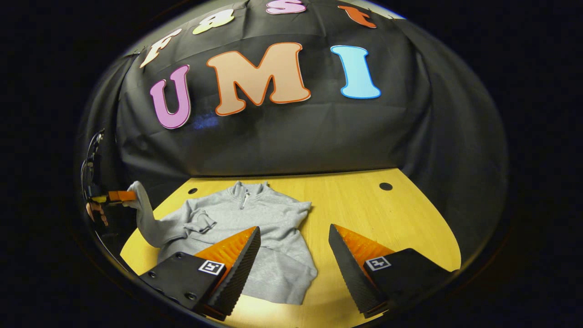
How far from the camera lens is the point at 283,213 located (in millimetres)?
405

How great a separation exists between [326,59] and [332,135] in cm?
36.9

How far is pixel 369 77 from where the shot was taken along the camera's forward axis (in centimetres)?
42.4

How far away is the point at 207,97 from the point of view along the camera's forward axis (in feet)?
1.571

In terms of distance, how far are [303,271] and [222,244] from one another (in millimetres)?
260

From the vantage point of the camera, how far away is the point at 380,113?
48.5 centimetres

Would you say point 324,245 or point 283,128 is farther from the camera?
point 283,128

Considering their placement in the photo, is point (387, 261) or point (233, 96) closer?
point (387, 261)

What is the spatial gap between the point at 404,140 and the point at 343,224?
525 mm

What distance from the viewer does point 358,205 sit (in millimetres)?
437

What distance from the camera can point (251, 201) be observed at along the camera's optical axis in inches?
20.00

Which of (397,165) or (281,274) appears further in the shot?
(397,165)

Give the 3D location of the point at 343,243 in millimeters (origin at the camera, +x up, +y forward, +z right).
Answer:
(-74, 104, 44)

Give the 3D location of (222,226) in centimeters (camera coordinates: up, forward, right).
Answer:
(-21.2, 39.3, -22.3)

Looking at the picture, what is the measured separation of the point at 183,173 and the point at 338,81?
96.0 cm

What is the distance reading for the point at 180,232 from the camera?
34.7 centimetres

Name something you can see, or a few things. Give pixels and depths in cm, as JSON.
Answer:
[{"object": "yellow wooden table", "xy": [391, 214], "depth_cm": 36.3}]

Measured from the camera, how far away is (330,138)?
1.850 ft
